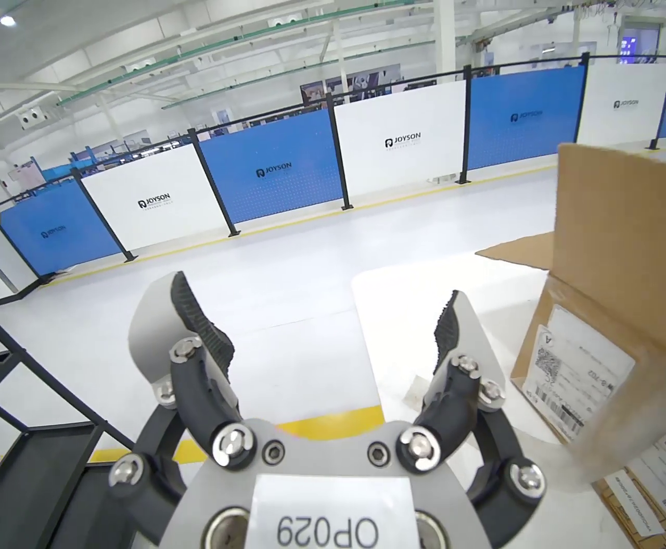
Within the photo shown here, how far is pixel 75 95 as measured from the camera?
214.28 inches

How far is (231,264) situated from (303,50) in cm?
724.7

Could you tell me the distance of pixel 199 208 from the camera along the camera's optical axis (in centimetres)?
272.8

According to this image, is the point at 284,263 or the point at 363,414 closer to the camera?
the point at 363,414

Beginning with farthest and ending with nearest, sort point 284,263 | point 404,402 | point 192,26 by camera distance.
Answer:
point 192,26 → point 284,263 → point 404,402

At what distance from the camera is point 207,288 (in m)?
1.968

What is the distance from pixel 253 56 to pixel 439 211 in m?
7.051

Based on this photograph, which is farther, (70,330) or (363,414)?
(70,330)

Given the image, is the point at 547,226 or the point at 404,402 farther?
the point at 547,226

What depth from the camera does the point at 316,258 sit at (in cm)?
203.6

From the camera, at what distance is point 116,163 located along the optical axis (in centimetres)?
255.8

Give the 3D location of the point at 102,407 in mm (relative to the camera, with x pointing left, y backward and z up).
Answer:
(1099, -1164, -639)

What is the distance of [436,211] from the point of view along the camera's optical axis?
7.687 feet

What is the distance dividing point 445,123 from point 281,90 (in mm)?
5934

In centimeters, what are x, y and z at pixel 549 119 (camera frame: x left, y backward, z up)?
(-248.2, -251.4, 175.1)

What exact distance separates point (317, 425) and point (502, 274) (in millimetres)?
847

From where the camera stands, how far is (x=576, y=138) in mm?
2599

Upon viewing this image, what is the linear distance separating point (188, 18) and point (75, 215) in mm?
5769

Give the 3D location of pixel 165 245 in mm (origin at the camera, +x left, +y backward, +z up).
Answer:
(1900, -2955, 408)

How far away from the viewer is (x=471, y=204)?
2.332 meters

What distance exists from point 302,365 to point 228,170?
7.431 feet

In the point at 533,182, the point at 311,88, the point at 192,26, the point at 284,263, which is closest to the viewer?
the point at 284,263

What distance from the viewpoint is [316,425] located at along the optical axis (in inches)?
38.02
